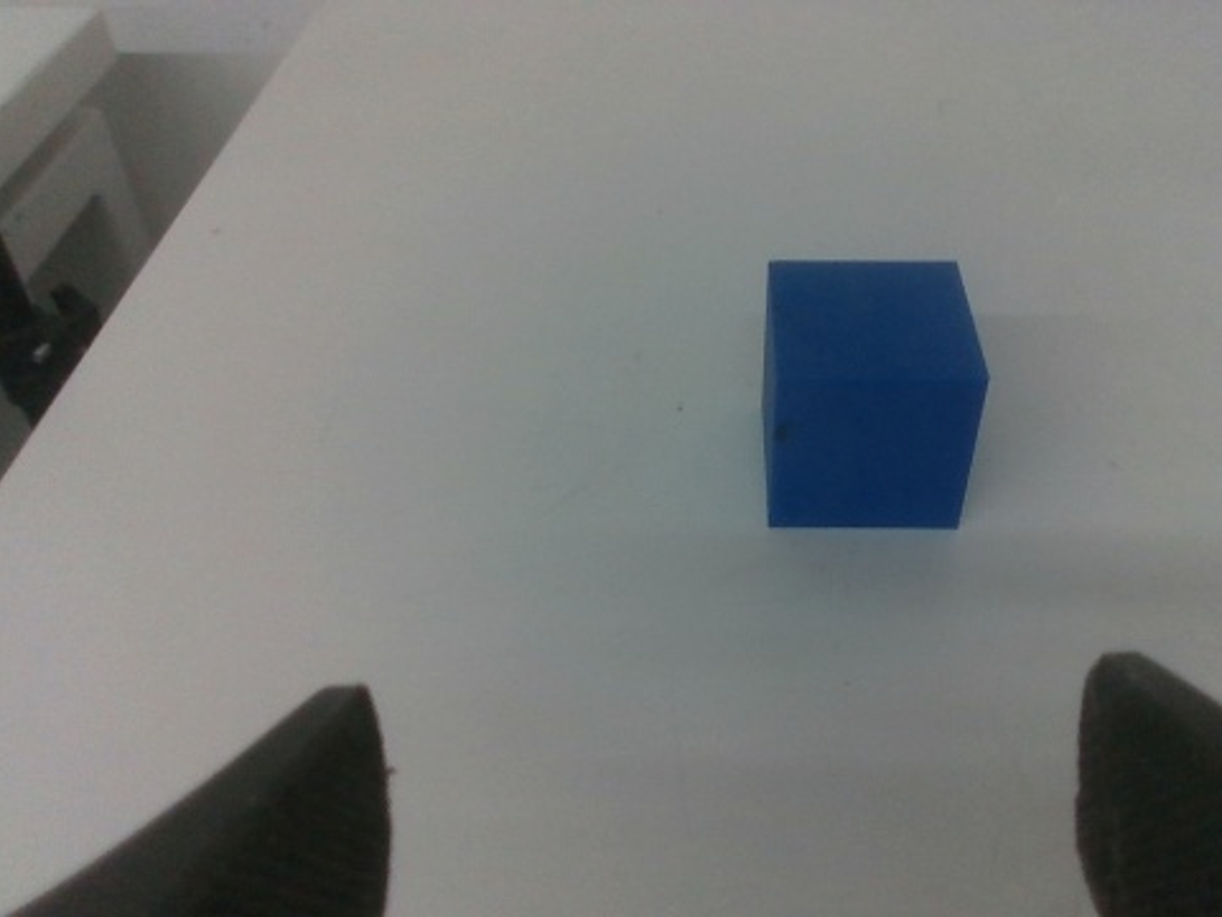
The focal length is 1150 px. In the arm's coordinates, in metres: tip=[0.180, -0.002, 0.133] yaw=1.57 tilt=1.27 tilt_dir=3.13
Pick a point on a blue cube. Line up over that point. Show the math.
Blue cube: pixel (871, 396)
Spot straight below the gripper: below the image
Error right in the image: about 0.035 m
Error up in the image: about 0.135 m
Image right, in the arm's axes = (cos(yaw), sin(yaw)) = (cos(1.57), sin(1.57)) = (0.001, 1.000)
Image up, in the arm's axes = (-sin(yaw), cos(yaw)) = (-1.000, 0.001)
Move = error right * image right + error up * image up = 0.035 * (0.001, 1.000) + 0.135 * (-1.000, 0.001) = (-0.135, 0.035) m
Goal = tip + move = (0.180, -0.002) + (-0.135, 0.035) = (0.045, 0.033) m
Distance to move = sqrt((-0.135)^2 + 0.035^2) = 0.139 m
Lined up before moving (within 0.02 m)? 0.139 >= 0.02, so no
